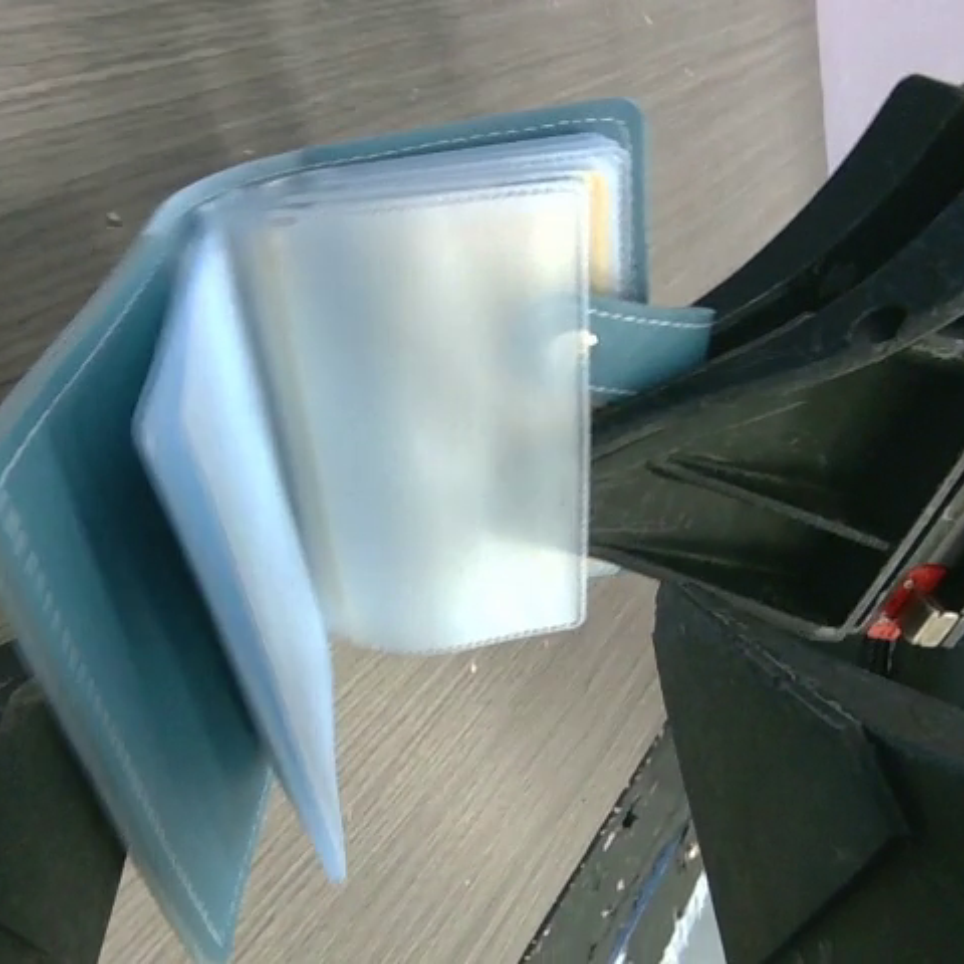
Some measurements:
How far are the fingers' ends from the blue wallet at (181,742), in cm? Estimated at 4.9 cm.
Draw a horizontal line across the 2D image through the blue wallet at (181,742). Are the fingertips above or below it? In the 2D image, the fingertips are above the blue wallet at (181,742).
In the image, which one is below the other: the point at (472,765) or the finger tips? The point at (472,765) appears below the finger tips in the image.
